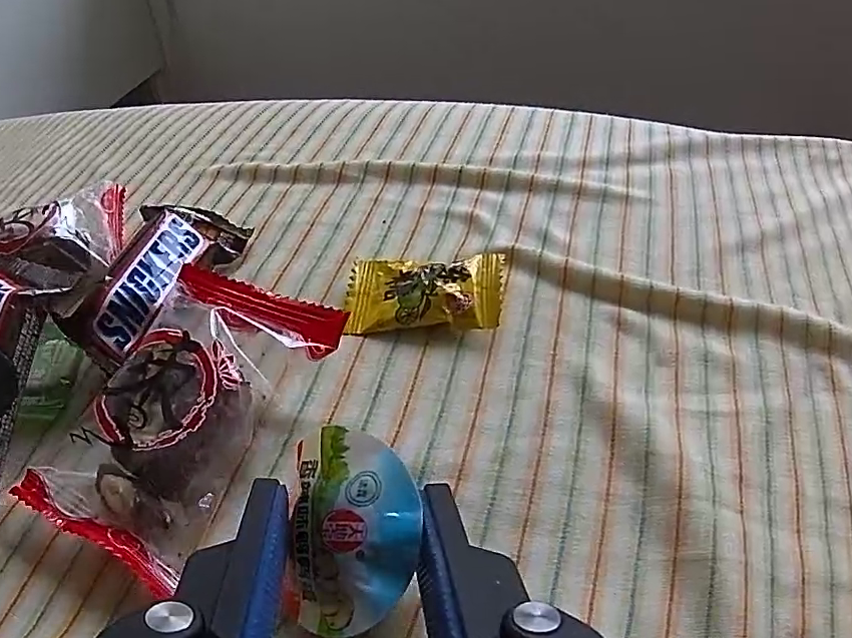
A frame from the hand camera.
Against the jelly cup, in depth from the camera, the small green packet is farther.
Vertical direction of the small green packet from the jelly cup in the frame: up
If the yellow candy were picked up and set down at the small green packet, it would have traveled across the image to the left.
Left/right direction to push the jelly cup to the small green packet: left.
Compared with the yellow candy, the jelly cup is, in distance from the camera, closer.
